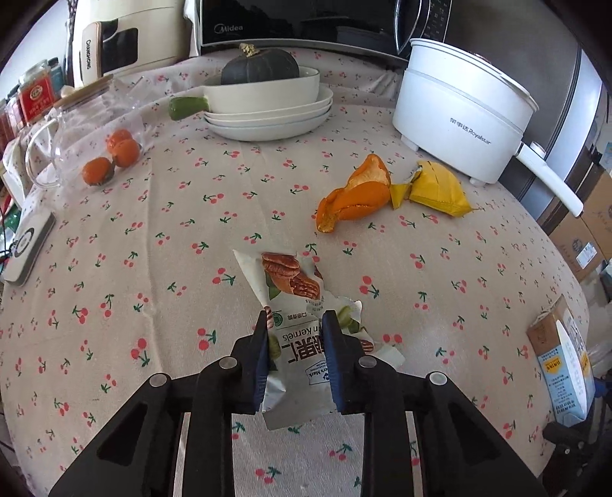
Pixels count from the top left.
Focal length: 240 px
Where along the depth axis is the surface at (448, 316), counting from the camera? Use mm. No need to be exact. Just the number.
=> 137
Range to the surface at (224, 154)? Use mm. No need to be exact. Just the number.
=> 237
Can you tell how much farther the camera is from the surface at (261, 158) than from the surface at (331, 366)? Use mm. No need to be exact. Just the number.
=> 153
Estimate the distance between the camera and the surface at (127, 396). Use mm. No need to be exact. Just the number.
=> 93
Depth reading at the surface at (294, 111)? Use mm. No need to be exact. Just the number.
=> 222
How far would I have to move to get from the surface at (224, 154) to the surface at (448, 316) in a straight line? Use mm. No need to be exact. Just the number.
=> 266
